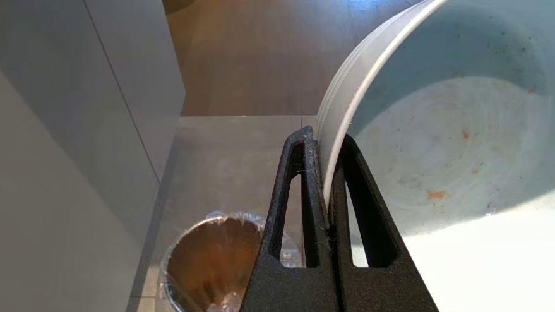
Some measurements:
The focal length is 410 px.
In the comparison between the bin @ 208,270 and the dish @ 511,156, the closer to the camera is the dish.
Measured from the camera, the farther of point 122,277 and point 485,10 is point 122,277.
The segment joining point 485,10 and the bin @ 208,270 has a length of 25.1 in.
The segment joining point 319,60 and the dish @ 511,156 has a length of 50.3 in.
Of point 319,60 and point 420,79, the lower depth value goes to point 420,79.
Checking point 310,47 against point 449,177, the one with less depth is point 449,177.
